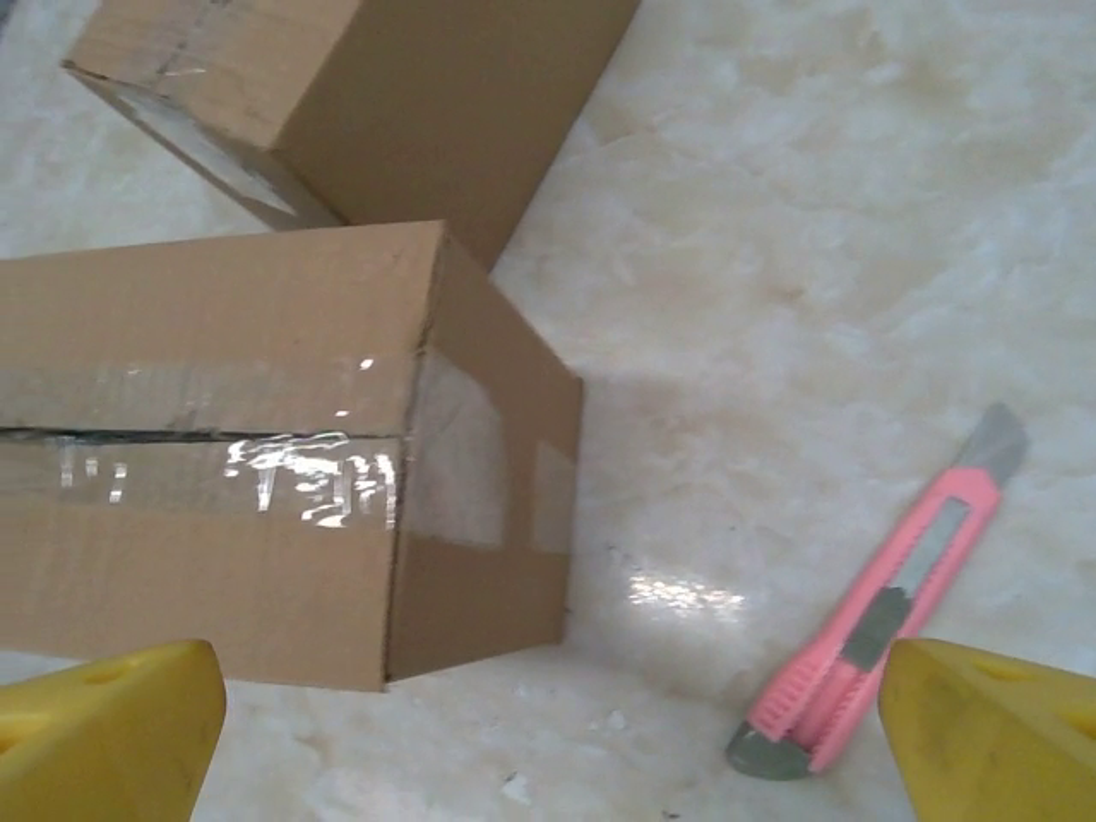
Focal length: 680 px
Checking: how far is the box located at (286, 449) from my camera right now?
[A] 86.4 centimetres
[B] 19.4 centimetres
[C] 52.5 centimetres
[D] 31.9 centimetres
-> B
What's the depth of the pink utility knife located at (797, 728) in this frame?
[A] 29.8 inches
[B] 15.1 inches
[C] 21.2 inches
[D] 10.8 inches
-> D
